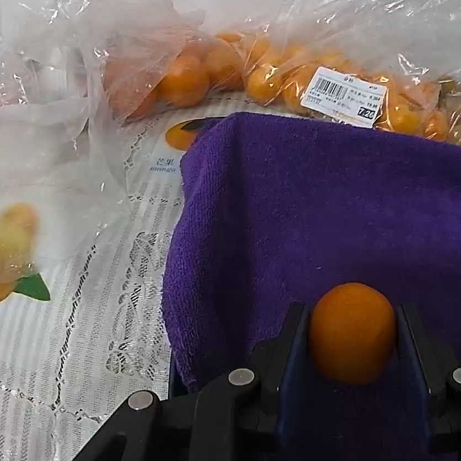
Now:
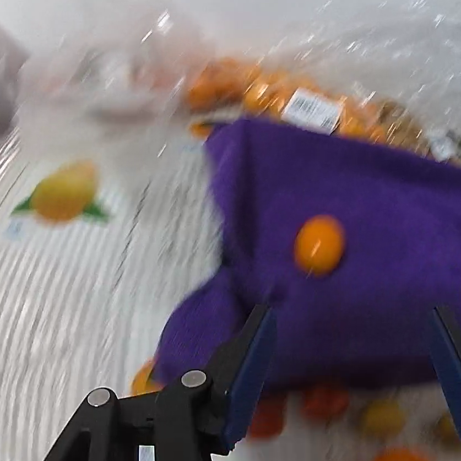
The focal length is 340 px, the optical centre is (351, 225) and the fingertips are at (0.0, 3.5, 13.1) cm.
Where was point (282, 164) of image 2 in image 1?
[290, 183]
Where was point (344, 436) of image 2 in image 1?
out of view
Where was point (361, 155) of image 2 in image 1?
[412, 158]
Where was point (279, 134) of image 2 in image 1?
[291, 134]
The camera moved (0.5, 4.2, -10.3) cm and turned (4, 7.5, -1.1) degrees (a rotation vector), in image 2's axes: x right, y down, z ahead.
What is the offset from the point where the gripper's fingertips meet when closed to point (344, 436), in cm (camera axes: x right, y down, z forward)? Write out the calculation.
In image 1: out of view, so can't triangulate
Estimated depth ≈ 15.8 cm
Right of the camera ≈ -0.4 cm
Down from the camera ≈ 11.4 cm
Offset = (right, down, depth) - fingertips = (-0.4, 11.4, 15.8) - (0.0, 3.5, 13.1) = (-0.4, 7.9, 2.7) cm
Is that point where the fingertips would close? no
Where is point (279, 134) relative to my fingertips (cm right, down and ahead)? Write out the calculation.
In image 1: (291, 134)
Lens distortion: small
With the camera's turn undone = (291, 134) rotated by (-4, -7.5, 1.1) degrees = (247, 155)
Parallax in x = 247 - 279 = -32 px
Pixels from centre = 247 - 351 = -104 px
Depth = (focal length × move right - pixels from centre × move ahead) / parallax = (340 × 0.5 - (-104) × (-10.3)) / (-32) = (170 - 1071.2) / (-32) = -901.2 / (-32) = 28.2 cm
Right of the camera ≈ -6.2 cm
Down from the camera ≈ -7.8 cm
Offset = (right, down, depth) - fingertips = (-6.2, -7.8, 28.2) - (0.0, 3.5, 13.1) = (-6.2, -11.3, 15.1) cm
Is that point where the fingertips would close? no
